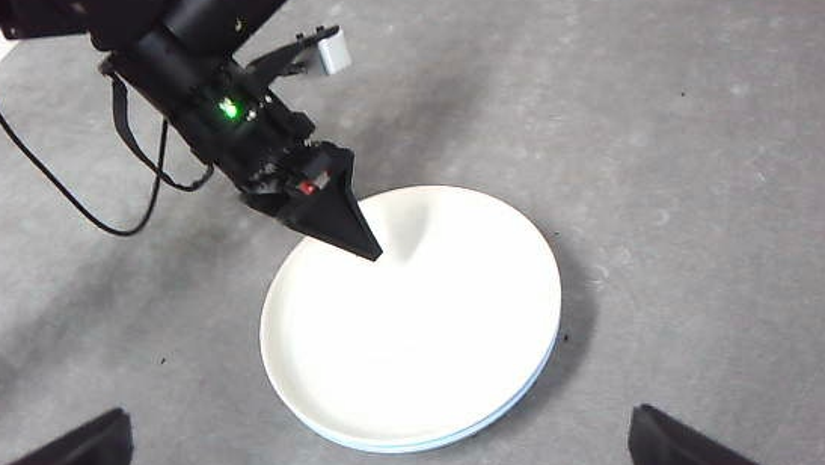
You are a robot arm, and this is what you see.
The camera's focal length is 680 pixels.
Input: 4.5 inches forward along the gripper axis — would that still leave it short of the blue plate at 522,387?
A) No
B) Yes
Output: B
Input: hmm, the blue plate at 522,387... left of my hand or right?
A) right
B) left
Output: A
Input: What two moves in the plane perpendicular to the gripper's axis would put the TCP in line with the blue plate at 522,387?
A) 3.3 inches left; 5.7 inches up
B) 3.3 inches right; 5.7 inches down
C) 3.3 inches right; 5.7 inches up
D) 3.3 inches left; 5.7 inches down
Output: B
